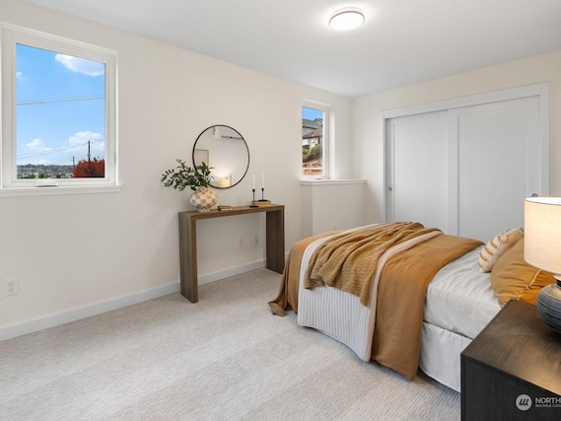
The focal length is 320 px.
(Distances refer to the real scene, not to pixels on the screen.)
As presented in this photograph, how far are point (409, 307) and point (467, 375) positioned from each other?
75 centimetres

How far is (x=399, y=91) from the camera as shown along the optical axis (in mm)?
4459

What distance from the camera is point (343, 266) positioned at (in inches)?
82.9

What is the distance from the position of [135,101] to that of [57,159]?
80 cm

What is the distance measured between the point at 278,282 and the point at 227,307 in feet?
2.60

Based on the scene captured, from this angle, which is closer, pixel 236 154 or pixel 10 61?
pixel 10 61

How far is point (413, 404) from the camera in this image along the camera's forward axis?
160cm

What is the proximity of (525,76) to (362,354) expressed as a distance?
348 cm

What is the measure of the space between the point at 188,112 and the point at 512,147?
359cm

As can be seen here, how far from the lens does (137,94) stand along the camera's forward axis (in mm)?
2807

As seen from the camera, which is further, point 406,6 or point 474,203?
point 474,203

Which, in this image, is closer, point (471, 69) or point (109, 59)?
point (109, 59)

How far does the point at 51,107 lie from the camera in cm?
248

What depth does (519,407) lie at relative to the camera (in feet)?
3.06

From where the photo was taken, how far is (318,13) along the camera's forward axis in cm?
241

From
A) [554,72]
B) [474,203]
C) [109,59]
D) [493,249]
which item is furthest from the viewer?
[474,203]

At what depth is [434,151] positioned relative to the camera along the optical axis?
4.28m

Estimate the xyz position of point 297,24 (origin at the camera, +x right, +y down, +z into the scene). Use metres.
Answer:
(0.14, -1.52, 2.58)

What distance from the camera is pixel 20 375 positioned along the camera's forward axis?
1.83 meters

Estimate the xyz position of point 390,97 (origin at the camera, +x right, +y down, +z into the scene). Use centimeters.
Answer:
(159, -163, 456)

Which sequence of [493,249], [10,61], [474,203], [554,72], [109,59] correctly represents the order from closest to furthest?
[493,249], [10,61], [109,59], [554,72], [474,203]

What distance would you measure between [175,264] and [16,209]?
1343 millimetres

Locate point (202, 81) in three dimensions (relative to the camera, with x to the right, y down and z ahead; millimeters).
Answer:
(-802, -1329, 3250)
